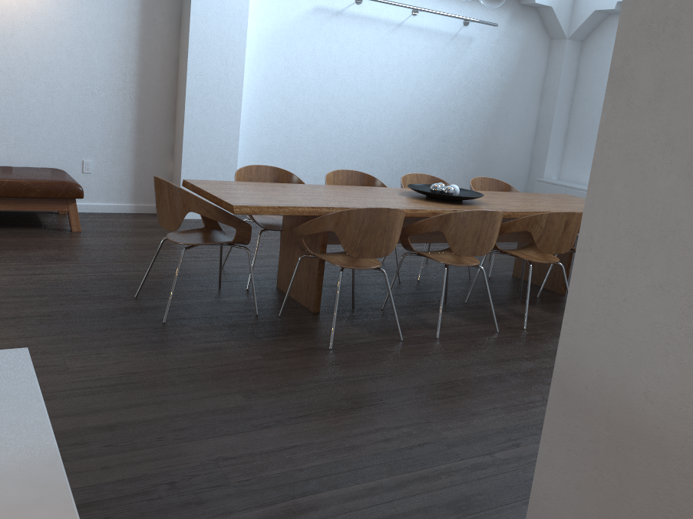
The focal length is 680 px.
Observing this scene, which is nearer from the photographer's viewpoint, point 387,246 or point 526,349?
point 387,246

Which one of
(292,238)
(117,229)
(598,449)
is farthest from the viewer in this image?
(117,229)

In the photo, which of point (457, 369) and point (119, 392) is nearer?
point (119, 392)

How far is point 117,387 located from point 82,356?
1.39 ft

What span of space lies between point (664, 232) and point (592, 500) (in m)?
0.72

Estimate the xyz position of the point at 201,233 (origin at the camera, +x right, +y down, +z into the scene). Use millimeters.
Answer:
(-948, -171, 4463)

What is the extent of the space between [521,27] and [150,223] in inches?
222

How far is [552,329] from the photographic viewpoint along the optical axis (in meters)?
4.77

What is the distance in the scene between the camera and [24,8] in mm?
6204

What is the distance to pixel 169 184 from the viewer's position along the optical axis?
399 cm

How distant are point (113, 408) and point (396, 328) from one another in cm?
199

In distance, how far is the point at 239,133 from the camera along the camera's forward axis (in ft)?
23.6

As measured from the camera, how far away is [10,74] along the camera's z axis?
629cm

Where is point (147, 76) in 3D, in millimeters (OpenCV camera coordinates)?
(-2007, -1853, 6884)

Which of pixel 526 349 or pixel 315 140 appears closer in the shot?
pixel 526 349

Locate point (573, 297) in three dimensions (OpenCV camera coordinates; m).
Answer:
(0.60, 0.10, 1.79)

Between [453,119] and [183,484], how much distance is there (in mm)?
7277

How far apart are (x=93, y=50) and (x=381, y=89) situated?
334cm

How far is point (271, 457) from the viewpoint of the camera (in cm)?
271

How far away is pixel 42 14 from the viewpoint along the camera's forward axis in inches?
248

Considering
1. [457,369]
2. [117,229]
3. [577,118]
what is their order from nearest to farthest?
1. [457,369]
2. [117,229]
3. [577,118]

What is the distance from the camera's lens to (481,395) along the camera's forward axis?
3515 mm

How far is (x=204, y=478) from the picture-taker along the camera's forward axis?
252cm
